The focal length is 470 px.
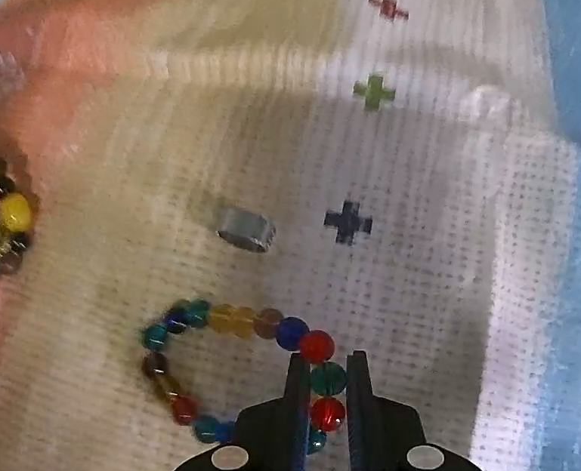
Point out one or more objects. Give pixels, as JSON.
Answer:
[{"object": "multicoloured bead bracelet", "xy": [239, 370]}, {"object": "silver ring", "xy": [248, 229]}]

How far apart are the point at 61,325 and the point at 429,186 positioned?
14.3cm

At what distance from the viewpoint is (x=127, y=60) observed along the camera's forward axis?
19.2 centimetres

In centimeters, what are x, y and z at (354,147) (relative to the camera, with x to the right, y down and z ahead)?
(2.4, -3.3, 17.0)

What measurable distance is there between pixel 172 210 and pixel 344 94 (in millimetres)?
80

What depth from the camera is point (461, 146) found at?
6.62 inches

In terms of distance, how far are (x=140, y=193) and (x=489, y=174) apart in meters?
0.13

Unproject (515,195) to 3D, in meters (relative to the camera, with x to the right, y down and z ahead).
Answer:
(0.084, -0.016, 0.160)

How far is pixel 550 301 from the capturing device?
0.15 meters

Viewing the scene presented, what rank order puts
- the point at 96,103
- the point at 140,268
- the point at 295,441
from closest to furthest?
the point at 295,441
the point at 140,268
the point at 96,103

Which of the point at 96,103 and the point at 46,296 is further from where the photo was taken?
the point at 96,103

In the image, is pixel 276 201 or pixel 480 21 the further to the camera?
pixel 480 21

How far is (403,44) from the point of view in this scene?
0.613 ft

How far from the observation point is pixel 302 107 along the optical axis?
0.18 metres

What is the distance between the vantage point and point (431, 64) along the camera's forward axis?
18.0 cm

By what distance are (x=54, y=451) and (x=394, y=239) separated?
0.466 ft

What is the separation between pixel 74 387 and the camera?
0.473ft

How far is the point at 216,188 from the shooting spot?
16.8cm
